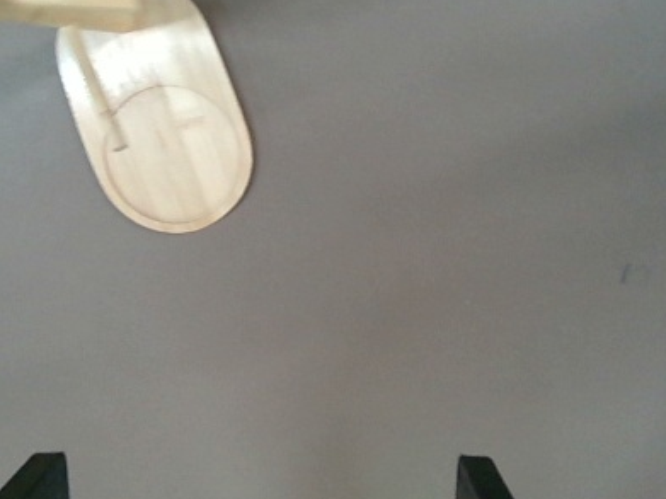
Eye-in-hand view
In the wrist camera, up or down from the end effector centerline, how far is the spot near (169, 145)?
4.4in up

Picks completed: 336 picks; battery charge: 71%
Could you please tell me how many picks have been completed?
336 picks have been completed.

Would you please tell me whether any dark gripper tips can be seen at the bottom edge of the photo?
Yes, two dark tips can be seen at the bottom edge.

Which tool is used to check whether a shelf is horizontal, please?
A spirit level

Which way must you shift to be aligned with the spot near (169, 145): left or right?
left

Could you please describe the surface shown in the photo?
A plain greyish-brown surface

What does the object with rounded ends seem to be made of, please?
Light-coloured wood

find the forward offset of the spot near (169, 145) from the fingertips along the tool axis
16.4in

